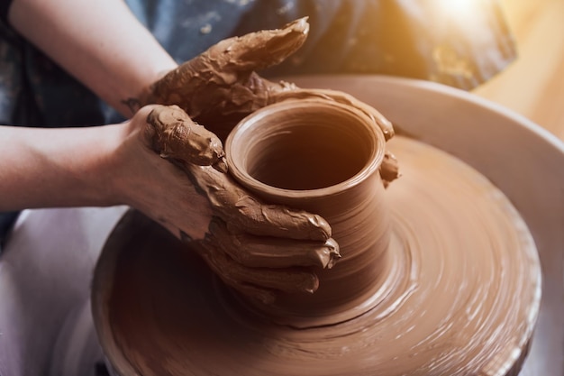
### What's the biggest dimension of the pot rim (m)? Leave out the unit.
0.091

